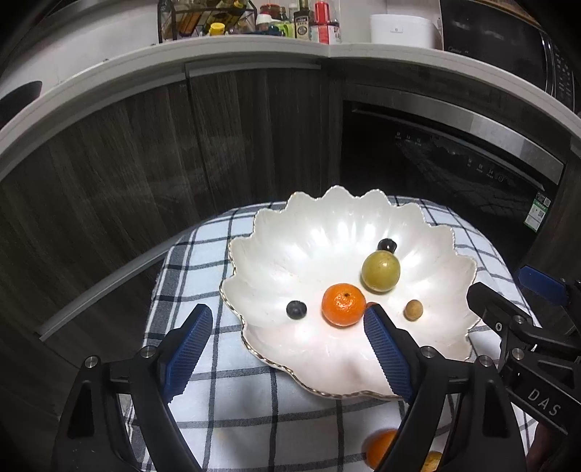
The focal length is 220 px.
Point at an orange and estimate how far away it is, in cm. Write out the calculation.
Pixel: (344, 300)
Endpoints: (336, 325), (350, 284)
Size in the image = √((350 - 336)² + (325 - 284)²) = 43 px
True size ≈ 4.4 cm
Distance = focal length × true size / size in the image = 220 × 4.4 / 43 = 22.5 cm
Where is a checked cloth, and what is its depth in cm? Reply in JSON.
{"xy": [240, 413], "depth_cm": 16.3}
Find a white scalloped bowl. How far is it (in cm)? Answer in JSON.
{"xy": [313, 244], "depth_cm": 31.1}
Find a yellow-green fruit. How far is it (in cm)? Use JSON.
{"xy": [380, 271], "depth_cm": 23.3}
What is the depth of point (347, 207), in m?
0.319
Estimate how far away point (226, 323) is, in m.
0.238
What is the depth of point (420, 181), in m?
0.472
